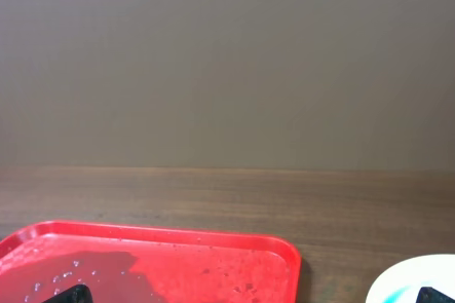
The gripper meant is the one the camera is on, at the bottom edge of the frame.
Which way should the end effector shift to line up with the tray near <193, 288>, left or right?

left

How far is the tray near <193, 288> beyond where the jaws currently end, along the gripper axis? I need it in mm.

207mm

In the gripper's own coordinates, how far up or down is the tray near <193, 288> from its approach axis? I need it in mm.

down by 186mm

